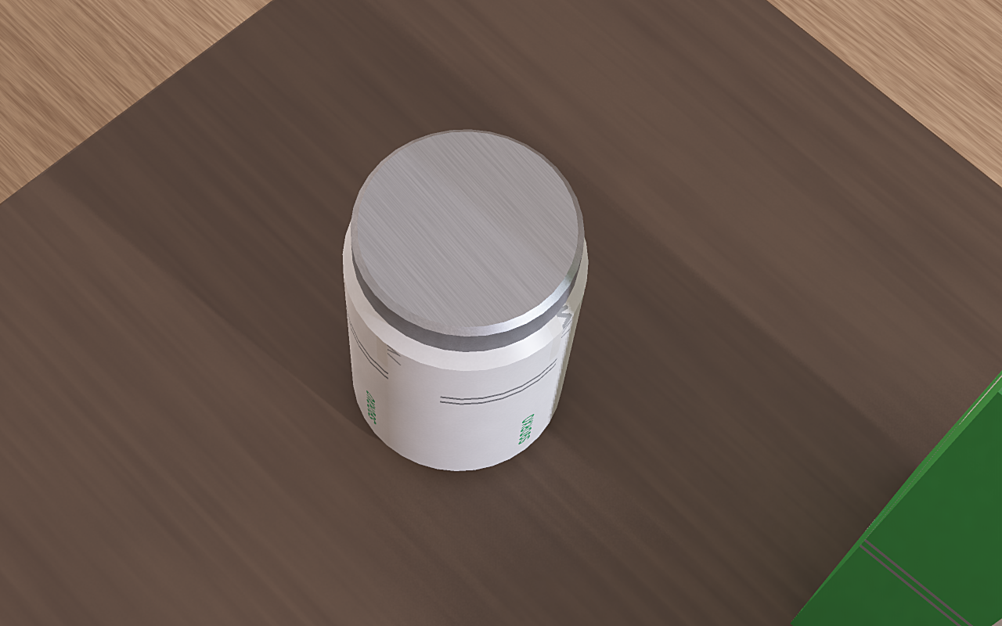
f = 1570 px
The distance of pixel (452, 401) from the jar at pixel (463, 296) is about 4.6 centimeters.
Ranking the jar at pixel (463, 296) and pixel (272, 464) by depth, the farther comes out as pixel (272, 464).
In this image, the depth of pixel (461, 204) is roughly 45.6 centimeters.
By my estimate, pixel (541, 286) is 44.7 centimeters from the camera.
The distance from pixel (461, 204) to pixel (278, 23) is 19.5 centimeters.
The camera is separated from pixel (278, 23) by 61.6 centimeters.
